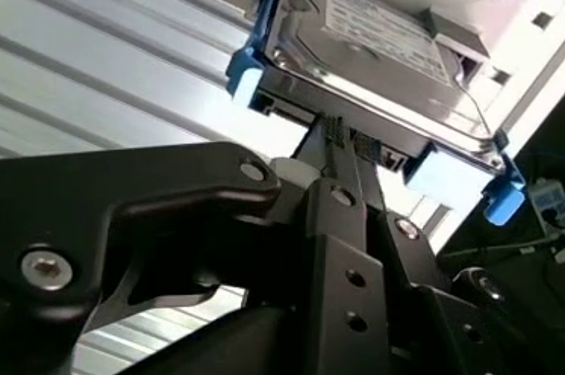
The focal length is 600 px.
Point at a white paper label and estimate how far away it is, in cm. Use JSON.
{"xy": [364, 23], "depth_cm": 27.6}
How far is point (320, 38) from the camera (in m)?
0.231
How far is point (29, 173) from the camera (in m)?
0.083
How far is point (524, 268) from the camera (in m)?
1.468
